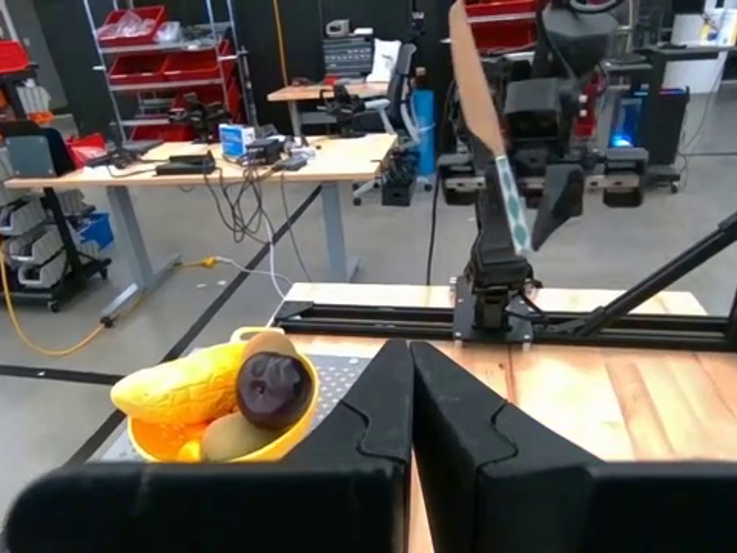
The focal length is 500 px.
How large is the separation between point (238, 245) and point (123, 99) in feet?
9.15

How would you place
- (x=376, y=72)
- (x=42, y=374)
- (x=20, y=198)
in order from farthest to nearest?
(x=376, y=72) > (x=20, y=198) > (x=42, y=374)

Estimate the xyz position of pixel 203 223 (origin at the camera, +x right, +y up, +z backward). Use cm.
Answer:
(-126.0, 40.3, -378.4)

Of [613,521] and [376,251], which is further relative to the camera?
[376,251]

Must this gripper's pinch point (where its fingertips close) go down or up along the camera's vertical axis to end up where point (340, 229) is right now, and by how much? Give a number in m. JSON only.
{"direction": "up", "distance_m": 0.263}

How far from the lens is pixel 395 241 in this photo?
3.26m

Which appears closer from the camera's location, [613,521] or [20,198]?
[613,521]

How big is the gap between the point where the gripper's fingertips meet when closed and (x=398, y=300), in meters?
0.84

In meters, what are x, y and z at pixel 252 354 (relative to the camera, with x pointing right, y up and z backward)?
(-0.089, -0.060, -0.382)

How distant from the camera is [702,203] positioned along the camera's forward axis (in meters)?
3.45

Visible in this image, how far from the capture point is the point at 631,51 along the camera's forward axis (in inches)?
141.12

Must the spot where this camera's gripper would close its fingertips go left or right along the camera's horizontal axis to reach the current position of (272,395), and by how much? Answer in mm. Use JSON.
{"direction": "left", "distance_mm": 79}

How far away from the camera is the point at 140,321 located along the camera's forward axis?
8.594 ft

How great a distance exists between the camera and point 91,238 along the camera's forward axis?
3.15m

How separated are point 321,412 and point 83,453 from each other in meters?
1.75

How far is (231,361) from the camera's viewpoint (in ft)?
1.40

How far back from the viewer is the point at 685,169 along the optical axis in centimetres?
407.5

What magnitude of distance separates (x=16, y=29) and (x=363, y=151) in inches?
193.86

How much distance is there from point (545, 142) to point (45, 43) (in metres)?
6.15

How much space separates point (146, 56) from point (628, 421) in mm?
5374

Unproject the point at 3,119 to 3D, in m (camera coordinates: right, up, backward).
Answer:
(-1.792, 0.773, -2.411)

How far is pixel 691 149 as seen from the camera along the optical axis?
14.558 feet

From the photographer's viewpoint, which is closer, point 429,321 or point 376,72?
point 429,321

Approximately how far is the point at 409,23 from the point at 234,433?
189.60 inches

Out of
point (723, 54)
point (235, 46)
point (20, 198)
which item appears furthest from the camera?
point (235, 46)

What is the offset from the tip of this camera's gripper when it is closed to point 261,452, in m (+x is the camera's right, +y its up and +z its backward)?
(-0.084, -0.103, -0.237)

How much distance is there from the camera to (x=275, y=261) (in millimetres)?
3110
